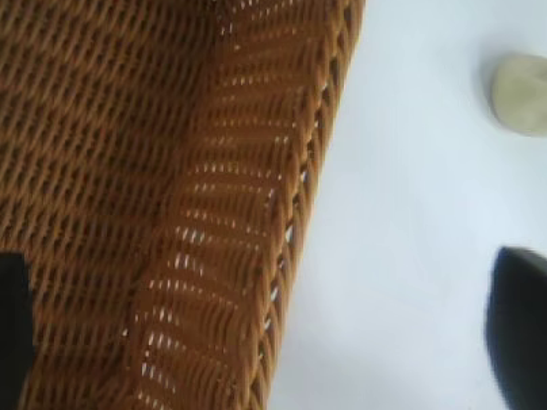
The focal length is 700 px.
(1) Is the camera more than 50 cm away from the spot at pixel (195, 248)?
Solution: no
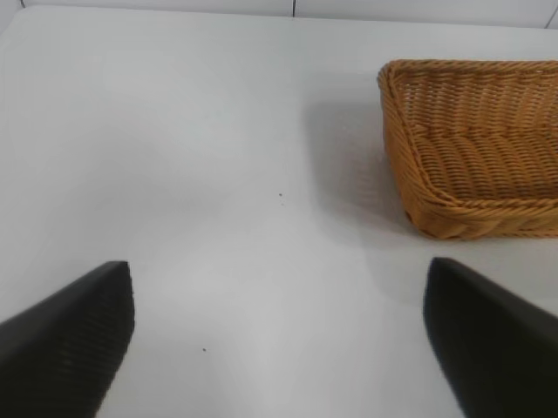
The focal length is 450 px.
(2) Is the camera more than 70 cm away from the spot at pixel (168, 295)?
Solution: no
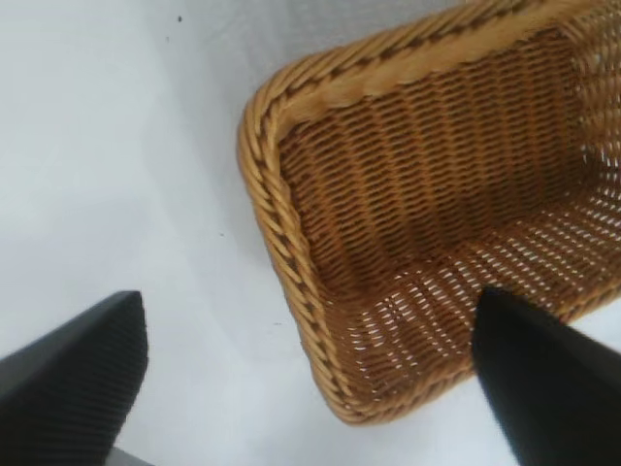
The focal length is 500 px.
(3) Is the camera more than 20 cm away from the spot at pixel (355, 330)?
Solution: yes
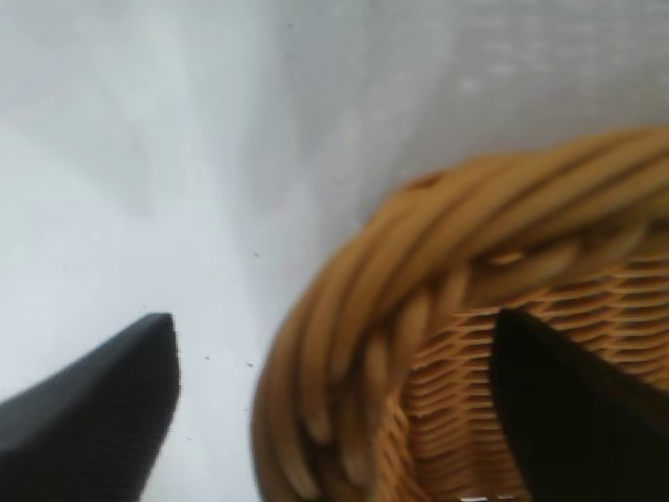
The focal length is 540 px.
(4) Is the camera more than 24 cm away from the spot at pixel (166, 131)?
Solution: no
